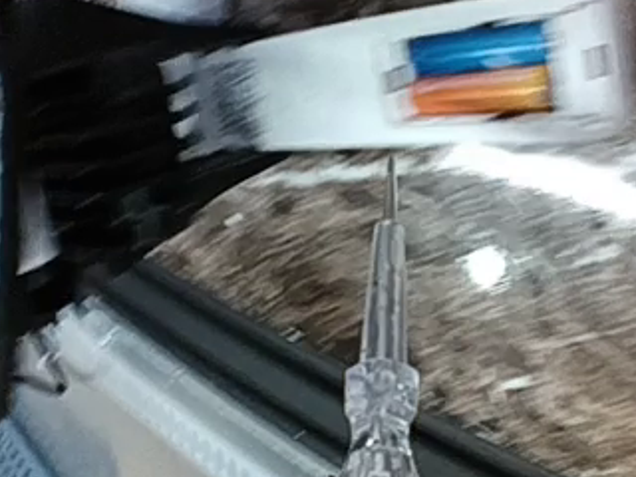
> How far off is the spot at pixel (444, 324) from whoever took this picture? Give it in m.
The distance between the camera and the spot at pixel (444, 324) comes out to 0.216 metres.
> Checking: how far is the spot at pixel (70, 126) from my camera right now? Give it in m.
The image puts the spot at pixel (70, 126) at a depth of 0.107 metres.
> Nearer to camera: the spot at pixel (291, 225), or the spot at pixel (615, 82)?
Comparing the spot at pixel (291, 225) with the spot at pixel (615, 82), the nearer to the camera is the spot at pixel (615, 82).
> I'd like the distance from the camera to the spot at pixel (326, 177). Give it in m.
The estimated depth of the spot at pixel (326, 177) from the camera is 0.232 metres.
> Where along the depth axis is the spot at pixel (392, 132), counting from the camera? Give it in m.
In camera coordinates, the spot at pixel (392, 132) has a depth of 0.178 metres.
